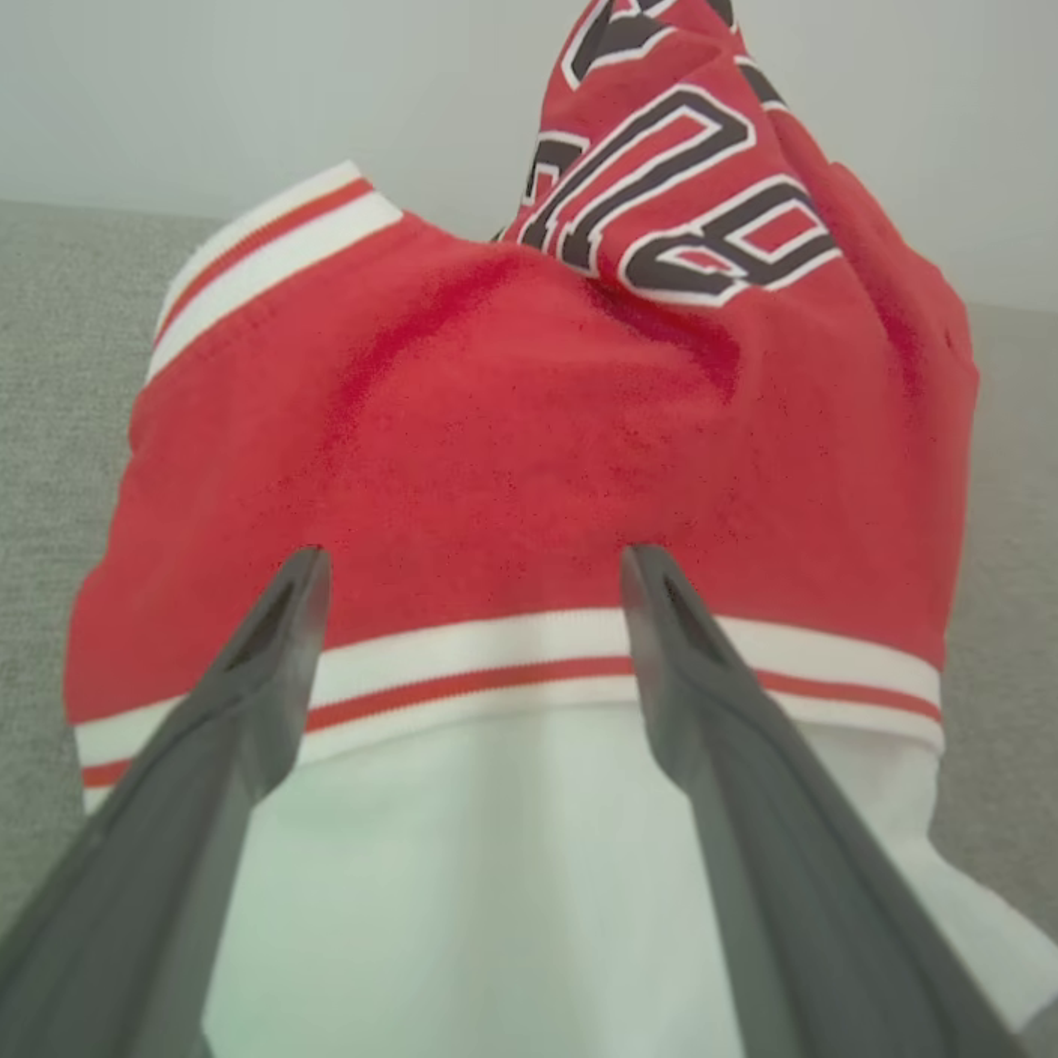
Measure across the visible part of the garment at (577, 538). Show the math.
Real size ≈ 18.5 cm
Opposite edges: (71, 622), (966, 475)
Size in pixels = √((966 - 71)² + (622 - 475)²) = 907 px
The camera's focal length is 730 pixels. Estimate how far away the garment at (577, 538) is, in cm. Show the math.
Depth = focal length · real size / size in pixels = 730 · 18.5 / 907 = 14.9 cm
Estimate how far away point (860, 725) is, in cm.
13.2
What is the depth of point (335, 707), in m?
0.12
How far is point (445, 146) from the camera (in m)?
0.42
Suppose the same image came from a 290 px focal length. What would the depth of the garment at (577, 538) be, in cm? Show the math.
Depth = focal length · real size / size in pixels = 290 · 18.5 / 907 = 5.9 cm
